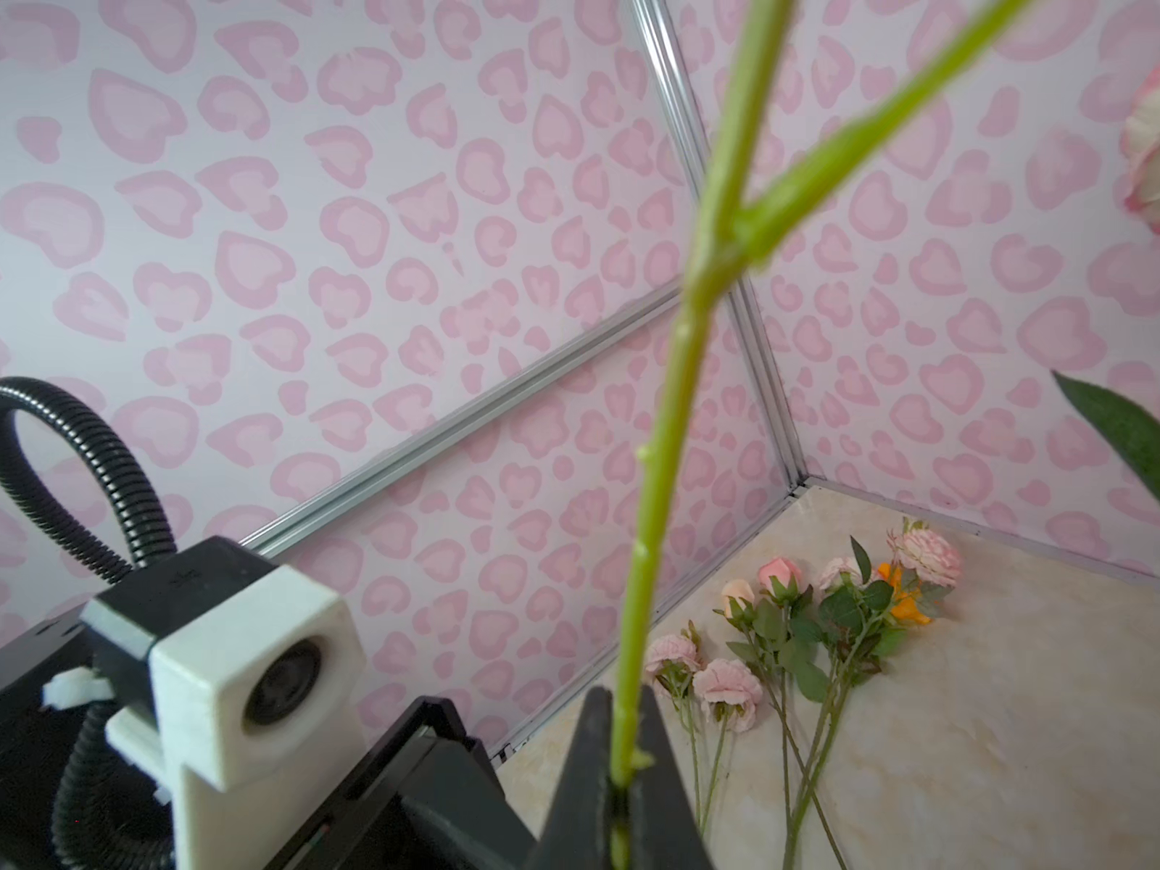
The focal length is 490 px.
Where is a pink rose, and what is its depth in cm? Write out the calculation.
Pixel: (723, 684)
Opposite edges: (708, 714), (753, 674)
Span in pixels = sqrt((753 - 708)**2 + (714 - 674)**2) = 60 px
Real span ~ 6.9 cm
Distance = focal length * real span / span in pixels = 490 * 6.9 / 60 = 56.4 cm
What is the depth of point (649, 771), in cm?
7.0
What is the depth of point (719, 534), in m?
0.881
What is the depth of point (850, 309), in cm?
65.6
